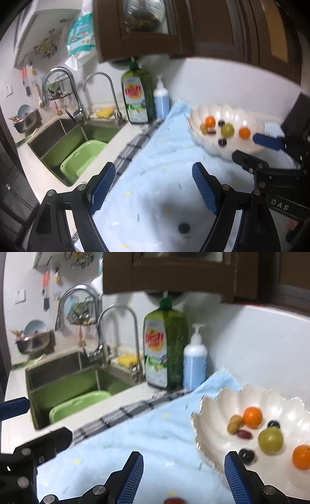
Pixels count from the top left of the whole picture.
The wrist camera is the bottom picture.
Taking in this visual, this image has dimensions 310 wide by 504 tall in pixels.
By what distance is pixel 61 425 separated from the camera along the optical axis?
1.276ft

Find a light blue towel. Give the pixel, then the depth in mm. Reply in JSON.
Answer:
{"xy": [152, 439], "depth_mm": 325}

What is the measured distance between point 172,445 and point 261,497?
0.850ft

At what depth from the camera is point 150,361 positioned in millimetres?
494

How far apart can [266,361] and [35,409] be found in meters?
0.755

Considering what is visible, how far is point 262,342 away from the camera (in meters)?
0.355

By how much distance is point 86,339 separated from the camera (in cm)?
116.5

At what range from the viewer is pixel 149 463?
27.5cm

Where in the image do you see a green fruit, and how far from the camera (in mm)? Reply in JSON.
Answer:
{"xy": [270, 440], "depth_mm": 242}

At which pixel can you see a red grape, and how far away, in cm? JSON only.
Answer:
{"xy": [174, 503], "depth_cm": 19.8}

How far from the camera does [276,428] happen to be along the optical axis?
249 mm

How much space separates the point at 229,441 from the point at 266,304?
34.2 centimetres

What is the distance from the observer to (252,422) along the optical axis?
1.023ft

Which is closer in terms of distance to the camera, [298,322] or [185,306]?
[298,322]

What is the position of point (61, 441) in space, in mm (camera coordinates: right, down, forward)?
(-76, 46, 123)

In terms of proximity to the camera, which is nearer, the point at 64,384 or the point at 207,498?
the point at 207,498

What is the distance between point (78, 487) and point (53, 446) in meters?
0.175

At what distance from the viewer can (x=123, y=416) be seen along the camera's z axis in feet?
1.321

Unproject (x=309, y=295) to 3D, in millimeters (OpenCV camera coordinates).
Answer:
(405, -258, 324)

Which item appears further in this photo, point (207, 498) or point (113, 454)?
point (113, 454)
